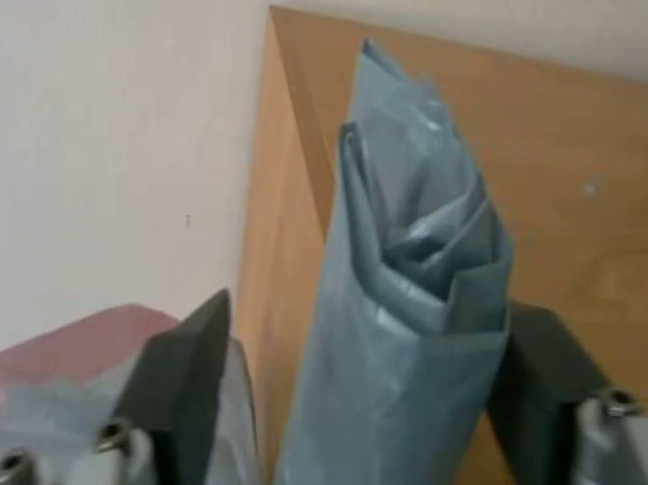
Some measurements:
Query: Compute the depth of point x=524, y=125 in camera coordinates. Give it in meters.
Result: 0.314 m
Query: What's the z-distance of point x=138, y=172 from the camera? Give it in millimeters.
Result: 394 mm
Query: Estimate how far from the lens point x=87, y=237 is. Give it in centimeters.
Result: 41.0 cm
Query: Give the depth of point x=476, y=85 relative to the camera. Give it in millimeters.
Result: 344 mm
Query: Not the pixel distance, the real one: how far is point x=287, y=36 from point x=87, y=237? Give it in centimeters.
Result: 21.9 cm
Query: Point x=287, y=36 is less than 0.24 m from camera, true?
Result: no
